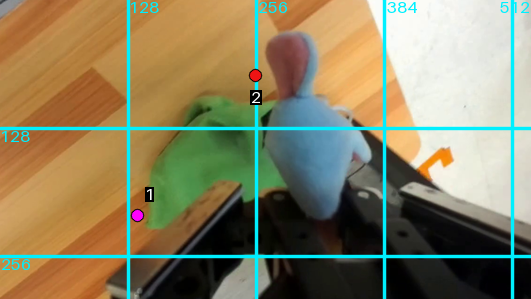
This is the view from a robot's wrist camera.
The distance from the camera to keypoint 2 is 9.3 inches.
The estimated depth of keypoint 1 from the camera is 10.6 inches.
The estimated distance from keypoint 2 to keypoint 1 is 5.6 inches.
